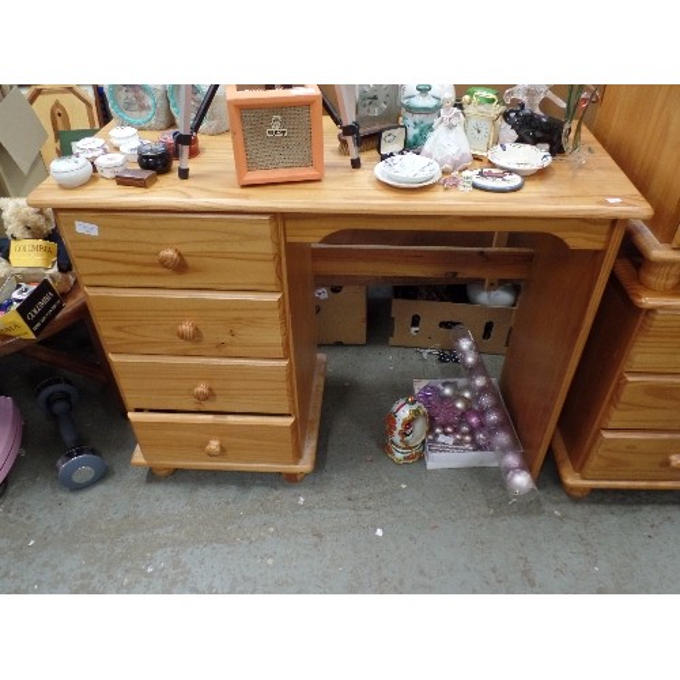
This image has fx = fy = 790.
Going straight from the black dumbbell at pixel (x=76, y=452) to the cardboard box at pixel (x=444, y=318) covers one hundred seven centimetres.
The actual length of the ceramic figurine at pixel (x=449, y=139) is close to fifteen centimetres.
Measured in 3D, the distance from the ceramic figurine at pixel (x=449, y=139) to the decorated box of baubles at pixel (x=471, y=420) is seventy-five centimetres.
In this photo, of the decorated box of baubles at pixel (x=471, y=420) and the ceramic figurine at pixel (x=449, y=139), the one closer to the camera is the ceramic figurine.
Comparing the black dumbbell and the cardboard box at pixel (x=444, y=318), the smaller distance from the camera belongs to the black dumbbell.
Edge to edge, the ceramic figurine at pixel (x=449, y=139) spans eight centimetres.
